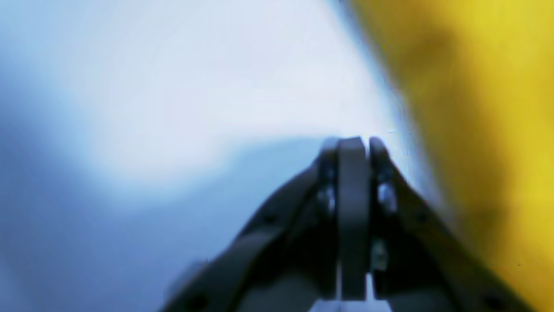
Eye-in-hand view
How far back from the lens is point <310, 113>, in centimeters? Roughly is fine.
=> Roughly 12 centimeters.
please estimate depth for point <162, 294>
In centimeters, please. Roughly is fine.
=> Roughly 13 centimeters.
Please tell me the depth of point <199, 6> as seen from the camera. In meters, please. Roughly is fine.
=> Approximately 0.13 meters.
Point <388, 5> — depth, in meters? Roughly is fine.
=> Roughly 0.12 meters.
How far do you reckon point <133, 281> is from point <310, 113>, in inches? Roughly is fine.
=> Close to 3 inches.
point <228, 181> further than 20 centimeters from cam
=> no
